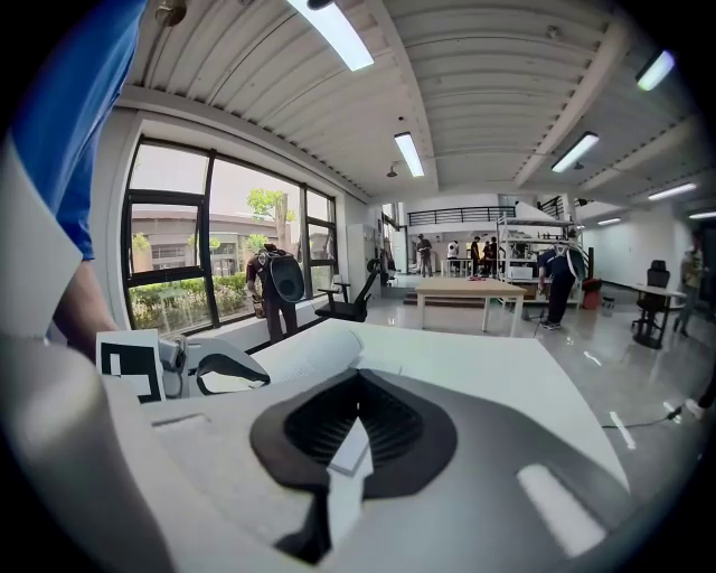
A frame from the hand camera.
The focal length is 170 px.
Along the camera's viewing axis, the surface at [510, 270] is 261 cm out.
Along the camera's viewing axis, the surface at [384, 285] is 453 cm out.
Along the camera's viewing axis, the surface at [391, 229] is 485 cm out.
